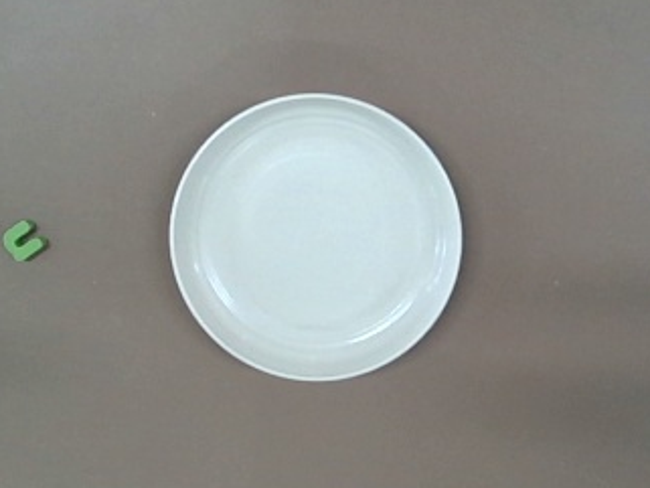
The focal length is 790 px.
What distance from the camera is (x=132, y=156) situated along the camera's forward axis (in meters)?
0.554

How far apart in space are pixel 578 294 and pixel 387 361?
0.144 m

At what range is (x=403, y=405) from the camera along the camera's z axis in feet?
1.890

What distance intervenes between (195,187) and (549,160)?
0.802 feet

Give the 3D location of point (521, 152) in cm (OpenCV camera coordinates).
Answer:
(13.6, -6.3, 53.7)

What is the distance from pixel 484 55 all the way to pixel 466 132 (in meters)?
0.053

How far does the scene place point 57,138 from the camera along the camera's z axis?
1.821ft

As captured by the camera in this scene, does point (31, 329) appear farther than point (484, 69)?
Yes

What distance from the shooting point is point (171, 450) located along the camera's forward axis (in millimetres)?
594

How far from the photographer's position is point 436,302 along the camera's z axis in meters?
0.541

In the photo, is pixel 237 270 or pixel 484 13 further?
pixel 237 270

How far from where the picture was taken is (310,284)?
0.557m

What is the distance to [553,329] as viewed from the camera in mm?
558

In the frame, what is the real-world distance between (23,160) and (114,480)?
24.8 centimetres

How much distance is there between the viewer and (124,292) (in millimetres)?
573

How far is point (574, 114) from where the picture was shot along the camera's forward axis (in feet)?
1.740

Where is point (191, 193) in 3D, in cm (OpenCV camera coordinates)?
(-9.0, -3.5, 53.7)

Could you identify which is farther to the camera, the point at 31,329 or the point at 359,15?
the point at 31,329

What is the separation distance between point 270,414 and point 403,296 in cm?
13.5

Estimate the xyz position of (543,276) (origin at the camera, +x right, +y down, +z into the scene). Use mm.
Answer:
(156, 23, 552)

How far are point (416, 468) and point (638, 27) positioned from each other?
352mm
